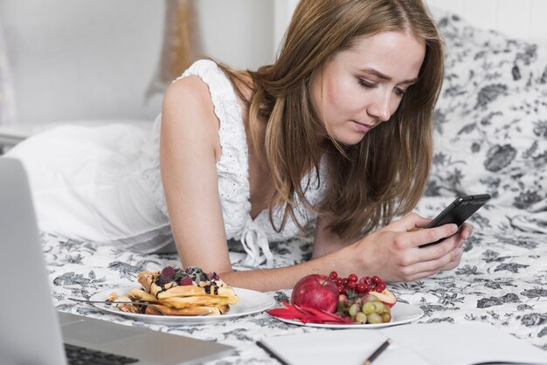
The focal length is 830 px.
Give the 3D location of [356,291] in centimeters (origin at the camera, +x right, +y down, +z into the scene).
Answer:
(13, 17, 131)

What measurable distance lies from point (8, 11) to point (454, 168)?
2.06m

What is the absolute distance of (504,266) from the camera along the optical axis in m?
1.76

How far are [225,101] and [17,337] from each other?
1.03 meters

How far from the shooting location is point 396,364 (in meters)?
0.99

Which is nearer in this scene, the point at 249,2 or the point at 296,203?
the point at 296,203

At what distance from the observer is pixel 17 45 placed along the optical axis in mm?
3416

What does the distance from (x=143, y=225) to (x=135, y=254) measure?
0.84ft

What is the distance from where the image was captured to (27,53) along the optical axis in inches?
134

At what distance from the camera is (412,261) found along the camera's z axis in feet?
4.94

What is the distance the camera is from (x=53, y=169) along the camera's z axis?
2.21m

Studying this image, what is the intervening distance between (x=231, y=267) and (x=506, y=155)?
0.87 m

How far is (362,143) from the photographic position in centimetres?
191

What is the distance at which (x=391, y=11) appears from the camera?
5.38 feet

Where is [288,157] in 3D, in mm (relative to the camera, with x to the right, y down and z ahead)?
(33, -53, 1776)

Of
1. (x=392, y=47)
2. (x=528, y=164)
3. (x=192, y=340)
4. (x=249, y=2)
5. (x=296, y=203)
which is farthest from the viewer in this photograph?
(x=249, y=2)

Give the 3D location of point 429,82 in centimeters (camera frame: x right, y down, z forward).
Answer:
(33, -21, 177)

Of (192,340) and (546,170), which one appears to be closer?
(192,340)

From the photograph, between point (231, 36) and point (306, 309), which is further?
point (231, 36)

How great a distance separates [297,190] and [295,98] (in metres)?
0.22

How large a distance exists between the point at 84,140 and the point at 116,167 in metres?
0.19

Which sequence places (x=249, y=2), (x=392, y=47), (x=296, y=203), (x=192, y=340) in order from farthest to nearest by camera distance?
(x=249, y=2), (x=296, y=203), (x=392, y=47), (x=192, y=340)

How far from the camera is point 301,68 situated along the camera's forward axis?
66.5 inches
